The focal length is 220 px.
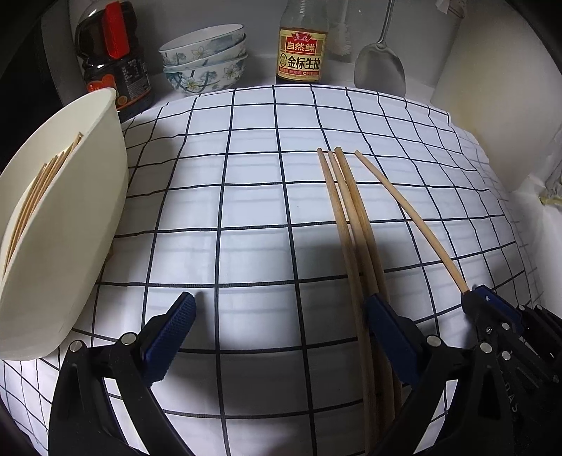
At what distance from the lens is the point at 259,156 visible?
17.9 centimetres

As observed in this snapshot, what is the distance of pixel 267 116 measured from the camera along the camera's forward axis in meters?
0.21

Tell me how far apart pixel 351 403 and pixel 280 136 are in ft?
0.72

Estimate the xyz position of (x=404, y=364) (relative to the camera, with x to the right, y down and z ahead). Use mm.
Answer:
(47, 50, 62)

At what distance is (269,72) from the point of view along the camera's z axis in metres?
0.28

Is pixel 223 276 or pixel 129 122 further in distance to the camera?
pixel 129 122

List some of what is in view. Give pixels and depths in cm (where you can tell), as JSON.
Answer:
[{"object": "metal spatula", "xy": [380, 67], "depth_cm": 21.6}, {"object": "cream container", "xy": [70, 223]}, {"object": "dark sauce jug", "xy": [112, 55]}, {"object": "soy sauce bottle", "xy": [302, 45]}]

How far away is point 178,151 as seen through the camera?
0.589ft

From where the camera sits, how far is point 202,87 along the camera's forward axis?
210 millimetres

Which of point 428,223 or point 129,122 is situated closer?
point 428,223

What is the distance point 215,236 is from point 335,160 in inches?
4.75

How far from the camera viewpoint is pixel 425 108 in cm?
23.1

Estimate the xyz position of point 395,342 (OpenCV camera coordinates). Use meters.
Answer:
(0.048, 0.045, 0.073)

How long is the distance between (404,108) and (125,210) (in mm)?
354

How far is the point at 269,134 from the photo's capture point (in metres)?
0.20

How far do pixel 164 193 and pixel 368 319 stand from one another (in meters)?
0.17

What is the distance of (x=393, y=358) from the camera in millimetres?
71

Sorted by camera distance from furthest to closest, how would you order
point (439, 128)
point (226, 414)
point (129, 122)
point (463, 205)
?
1. point (439, 128)
2. point (129, 122)
3. point (463, 205)
4. point (226, 414)
